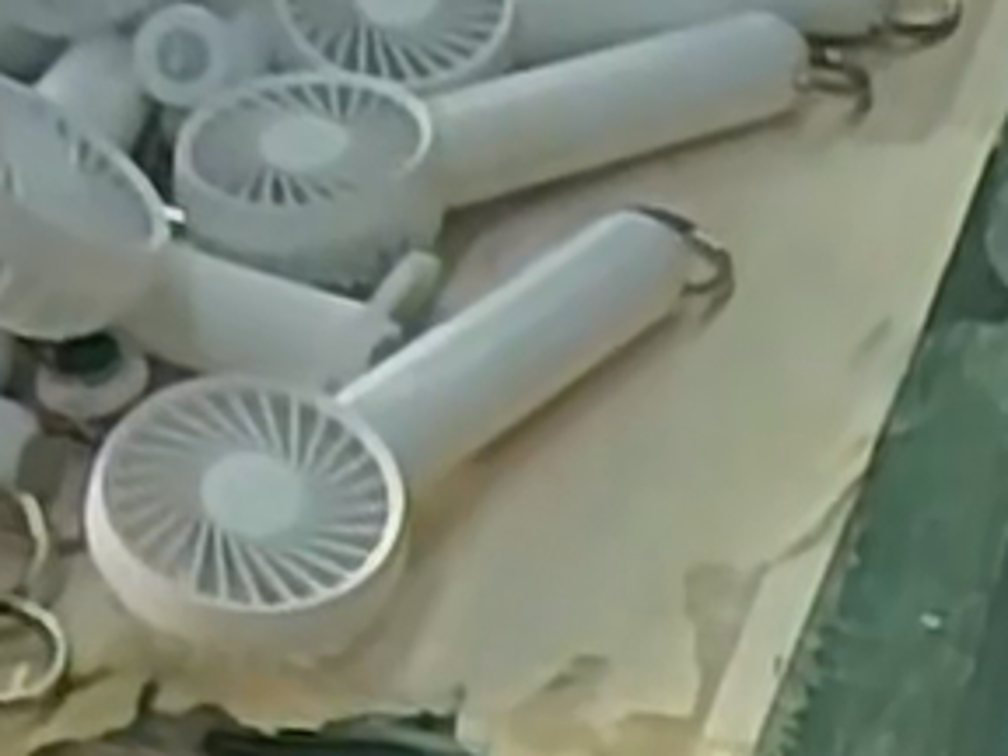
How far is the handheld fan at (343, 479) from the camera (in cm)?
48.2
